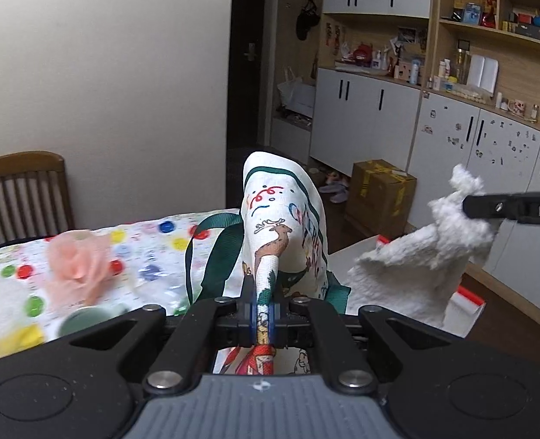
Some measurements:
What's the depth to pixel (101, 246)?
about 0.47 m
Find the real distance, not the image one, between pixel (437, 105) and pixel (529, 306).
about 1.32 m
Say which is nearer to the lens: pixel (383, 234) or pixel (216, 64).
pixel (216, 64)
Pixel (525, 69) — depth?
about 1.33 m
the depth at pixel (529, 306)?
about 1.39 m
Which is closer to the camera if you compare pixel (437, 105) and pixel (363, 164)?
pixel (437, 105)
